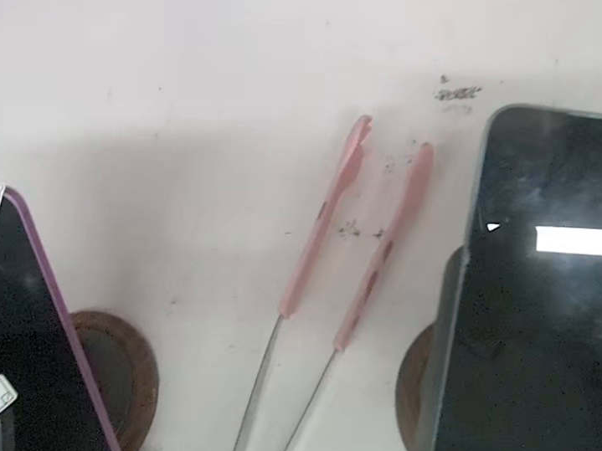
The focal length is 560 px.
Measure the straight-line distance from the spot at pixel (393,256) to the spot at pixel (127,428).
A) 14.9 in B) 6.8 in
B
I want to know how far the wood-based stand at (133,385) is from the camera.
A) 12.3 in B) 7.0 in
A
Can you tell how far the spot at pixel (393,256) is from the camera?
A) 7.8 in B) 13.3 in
B
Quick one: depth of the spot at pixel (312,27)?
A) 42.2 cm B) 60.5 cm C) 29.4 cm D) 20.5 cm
A
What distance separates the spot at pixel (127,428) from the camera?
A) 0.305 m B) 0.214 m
A
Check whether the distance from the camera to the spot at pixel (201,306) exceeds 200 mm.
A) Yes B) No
A
